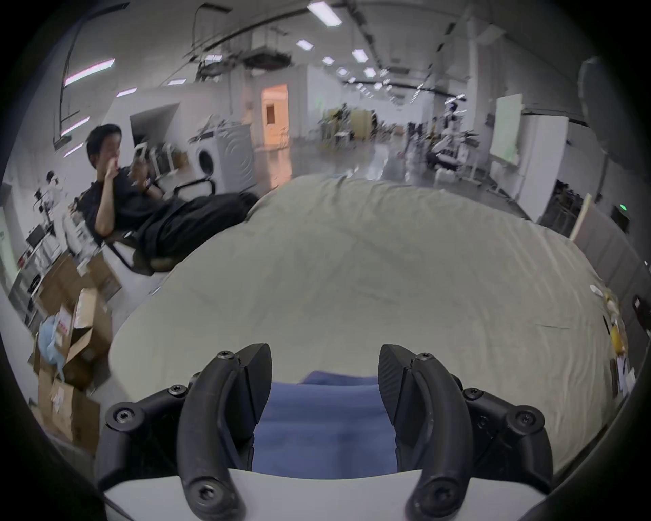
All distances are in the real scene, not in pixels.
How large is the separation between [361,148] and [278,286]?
5.683 m

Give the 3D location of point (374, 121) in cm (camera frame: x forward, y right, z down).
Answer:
(553.0, 171.7, -492.0)

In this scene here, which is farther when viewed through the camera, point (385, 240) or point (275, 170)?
point (275, 170)

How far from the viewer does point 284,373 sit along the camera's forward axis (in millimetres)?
251

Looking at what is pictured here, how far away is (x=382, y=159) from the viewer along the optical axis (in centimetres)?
392.7

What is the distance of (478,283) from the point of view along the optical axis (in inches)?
14.80

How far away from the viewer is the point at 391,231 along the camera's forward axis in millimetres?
544

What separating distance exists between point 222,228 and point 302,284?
370 mm

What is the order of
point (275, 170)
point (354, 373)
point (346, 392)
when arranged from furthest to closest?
point (275, 170) → point (354, 373) → point (346, 392)

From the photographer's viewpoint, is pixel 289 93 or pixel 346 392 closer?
pixel 346 392

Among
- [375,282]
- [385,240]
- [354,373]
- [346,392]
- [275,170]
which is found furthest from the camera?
[275,170]

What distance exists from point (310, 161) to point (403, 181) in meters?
2.039

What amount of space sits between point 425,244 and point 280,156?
192.22 inches

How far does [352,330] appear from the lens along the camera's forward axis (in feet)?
1.011

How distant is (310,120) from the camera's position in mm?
5449

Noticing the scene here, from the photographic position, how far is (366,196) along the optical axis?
29.76 inches

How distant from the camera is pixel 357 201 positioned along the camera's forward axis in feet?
2.329

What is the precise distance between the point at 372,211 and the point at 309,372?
21.67 inches

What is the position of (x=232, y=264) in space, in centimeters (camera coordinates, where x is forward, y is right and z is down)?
(43.7, -22.9, 0.8)

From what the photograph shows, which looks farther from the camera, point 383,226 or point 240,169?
point 240,169

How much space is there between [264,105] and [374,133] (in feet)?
13.658

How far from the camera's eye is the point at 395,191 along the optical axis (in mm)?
813

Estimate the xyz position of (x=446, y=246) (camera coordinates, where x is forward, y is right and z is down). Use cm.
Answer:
(49.0, 35.0, -4.3)
